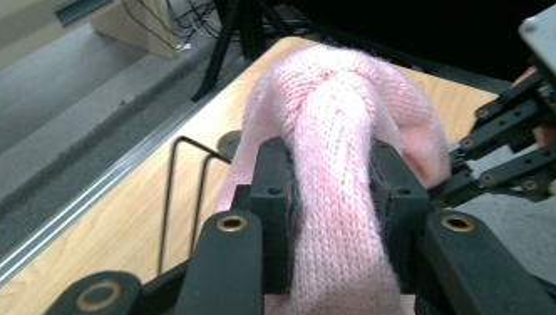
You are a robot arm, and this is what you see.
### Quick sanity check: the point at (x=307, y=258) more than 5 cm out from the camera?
Yes

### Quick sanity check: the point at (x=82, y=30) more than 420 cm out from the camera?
No

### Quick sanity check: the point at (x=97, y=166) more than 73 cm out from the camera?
Yes

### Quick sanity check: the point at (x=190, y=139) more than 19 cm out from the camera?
Yes

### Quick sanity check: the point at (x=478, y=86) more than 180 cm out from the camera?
No

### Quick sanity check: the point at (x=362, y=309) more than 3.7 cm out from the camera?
Yes

